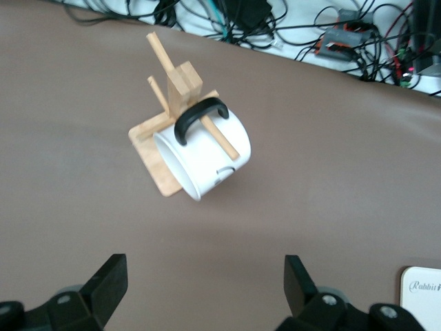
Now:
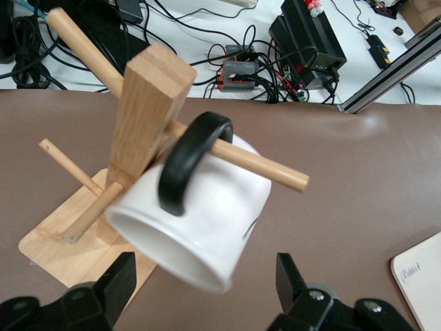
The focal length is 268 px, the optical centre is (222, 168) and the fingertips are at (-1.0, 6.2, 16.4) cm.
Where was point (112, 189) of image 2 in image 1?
[170, 120]
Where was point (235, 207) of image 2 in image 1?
[213, 152]
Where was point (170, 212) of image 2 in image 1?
[178, 142]
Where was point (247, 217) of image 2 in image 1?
[220, 161]
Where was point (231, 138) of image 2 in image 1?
[227, 115]
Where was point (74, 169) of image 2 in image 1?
[162, 99]
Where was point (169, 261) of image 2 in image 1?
[174, 170]
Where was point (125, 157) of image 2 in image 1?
[173, 108]
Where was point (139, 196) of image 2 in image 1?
[170, 132]
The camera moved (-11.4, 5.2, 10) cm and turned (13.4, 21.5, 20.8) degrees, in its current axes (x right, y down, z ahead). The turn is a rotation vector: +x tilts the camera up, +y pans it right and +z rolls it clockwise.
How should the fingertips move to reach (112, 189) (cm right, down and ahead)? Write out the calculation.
Same point in image 1: (170, 120)
Lens distortion: small
Without the rotation = (170, 120) rotated by (-13.4, -21.5, -20.8) degrees = (49, 225)
Parallax in x = 49 - 112 = -63 px
Pixels from centre = 49 - 222 = -173 px
Depth = (focal length * move right - pixels from centre * move ahead) / parallax = (268 * (-11.4) - (-173) * 10) / (-63) = (-3055.2 - (-1730)) / (-63) = -1325.2 / (-63) = 21.0 cm
Right of the camera = (x - centre x) * depth / focal length = (112 - 222) * 21.0 / 268 = -8.6 cm
Down from the camera = (y - centre y) * depth / focal length = (189 - 168) * 21.0 / 268 = 1.6 cm
Offset = (right, down, depth) - fingertips = (-8.6, 1.6, 21.0) - (-1.0, 6.2, 16.4) = (-7.6, -4.6, 4.6) cm
Between the fingers? no
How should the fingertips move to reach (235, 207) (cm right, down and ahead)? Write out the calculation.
Same point in image 1: (213, 152)
Lens distortion: small
Without the rotation = (213, 152) rotated by (-13.4, -21.5, -20.8) degrees = (113, 240)
Parallax in x = 113 - 235 = -122 px
Pixels from centre = 113 - 222 = -109 px
Depth = (focal length * move right - pixels from centre * move ahead) / parallax = (268 * (-11.4) - (-109) * 10) / (-122) = (-3055.2 - (-1090)) / (-122) = -1965.2 / (-122) = 16.1 cm
Right of the camera = (x - centre x) * depth / focal length = (235 - 222) * 16.1 / 268 = 0.8 cm
Down from the camera = (y - centre y) * depth / focal length = (207 - 168) * 16.1 / 268 = 2.3 cm
Offset = (right, down, depth) - fingertips = (0.8, 2.3, 16.1) - (-1.0, 6.2, 16.4) = (1.8, -3.9, -0.3) cm
Between the fingers? no
